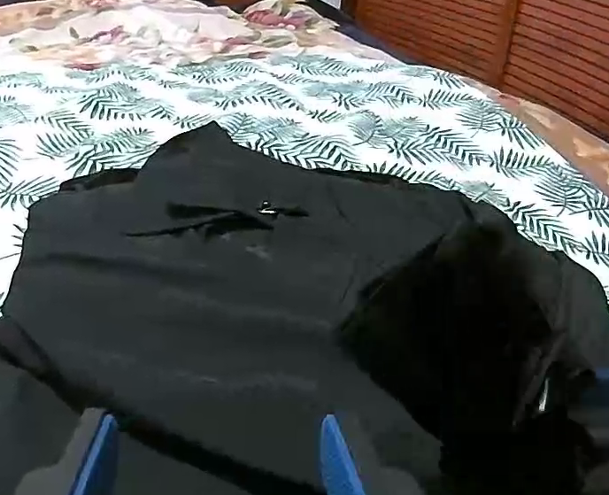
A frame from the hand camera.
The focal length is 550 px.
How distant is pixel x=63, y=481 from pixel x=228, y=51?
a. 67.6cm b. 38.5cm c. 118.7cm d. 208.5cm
c
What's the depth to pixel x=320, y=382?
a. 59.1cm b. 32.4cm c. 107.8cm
b
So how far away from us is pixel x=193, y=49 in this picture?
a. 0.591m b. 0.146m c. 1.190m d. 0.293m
c
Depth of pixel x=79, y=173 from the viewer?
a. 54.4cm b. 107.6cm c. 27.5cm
a
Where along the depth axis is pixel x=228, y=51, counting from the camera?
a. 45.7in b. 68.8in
a
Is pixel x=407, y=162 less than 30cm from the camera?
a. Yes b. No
b
